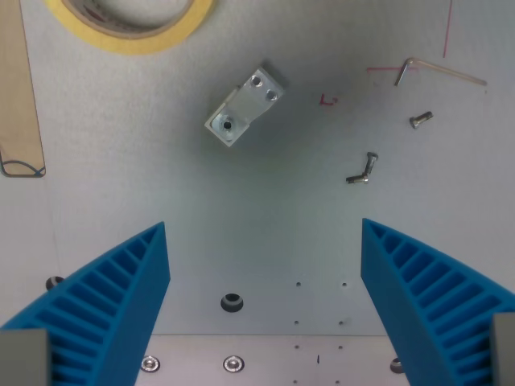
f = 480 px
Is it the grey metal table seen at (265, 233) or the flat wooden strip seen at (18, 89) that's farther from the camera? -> the grey metal table
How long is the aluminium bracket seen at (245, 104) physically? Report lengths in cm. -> roughly 4.3 cm
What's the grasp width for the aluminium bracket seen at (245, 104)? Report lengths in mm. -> roughly 18 mm
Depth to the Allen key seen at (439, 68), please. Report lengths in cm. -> roughly 26.0 cm
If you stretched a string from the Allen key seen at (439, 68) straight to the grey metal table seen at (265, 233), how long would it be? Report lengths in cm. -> roughly 13.5 cm
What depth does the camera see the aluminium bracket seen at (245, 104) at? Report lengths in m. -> roughly 0.253 m
